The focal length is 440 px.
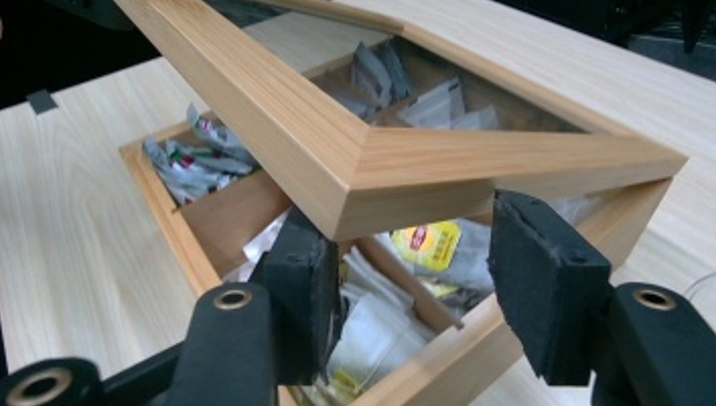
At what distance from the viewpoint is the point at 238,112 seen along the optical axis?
4.22 inches

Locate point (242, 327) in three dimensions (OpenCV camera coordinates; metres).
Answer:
(-0.016, 0.017, 0.063)

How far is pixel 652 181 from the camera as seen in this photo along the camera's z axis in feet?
0.725

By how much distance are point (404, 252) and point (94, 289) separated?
21.4 cm

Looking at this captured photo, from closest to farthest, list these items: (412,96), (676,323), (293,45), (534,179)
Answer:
(676,323) → (534,179) → (293,45) → (412,96)

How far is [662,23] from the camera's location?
1762mm

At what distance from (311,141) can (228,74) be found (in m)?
0.040

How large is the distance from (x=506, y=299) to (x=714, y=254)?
0.277 meters

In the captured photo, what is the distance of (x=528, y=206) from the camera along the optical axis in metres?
0.089

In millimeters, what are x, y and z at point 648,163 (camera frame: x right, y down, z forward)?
(132, -18, 193)

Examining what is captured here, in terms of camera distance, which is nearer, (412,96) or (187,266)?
(187,266)

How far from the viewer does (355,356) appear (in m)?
0.196

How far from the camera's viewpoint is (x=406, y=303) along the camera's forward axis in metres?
0.199

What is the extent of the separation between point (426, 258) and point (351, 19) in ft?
0.667

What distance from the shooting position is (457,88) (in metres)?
0.305

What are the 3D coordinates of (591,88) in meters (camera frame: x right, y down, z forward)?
(0.230, -0.113, 0.421)

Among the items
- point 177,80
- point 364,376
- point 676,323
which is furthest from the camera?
point 177,80

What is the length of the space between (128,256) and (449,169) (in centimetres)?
28.6

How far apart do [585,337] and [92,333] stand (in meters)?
0.289

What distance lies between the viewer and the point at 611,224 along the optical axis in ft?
0.675

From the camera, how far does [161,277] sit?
300mm

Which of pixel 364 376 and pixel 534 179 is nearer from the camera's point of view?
pixel 534 179

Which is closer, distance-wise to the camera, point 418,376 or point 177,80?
point 418,376
